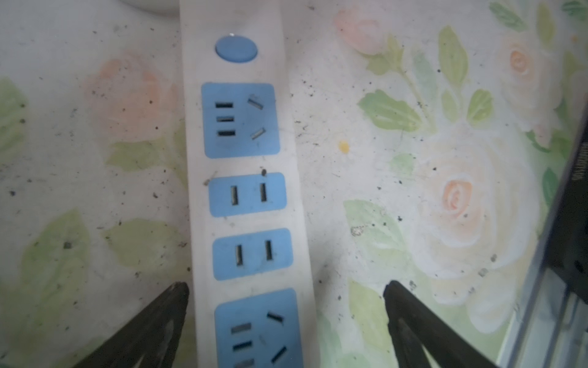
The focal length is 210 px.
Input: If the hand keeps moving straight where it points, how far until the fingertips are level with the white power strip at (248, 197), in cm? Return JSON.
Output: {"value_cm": 1.9}
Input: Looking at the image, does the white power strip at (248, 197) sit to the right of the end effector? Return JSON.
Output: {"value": false}
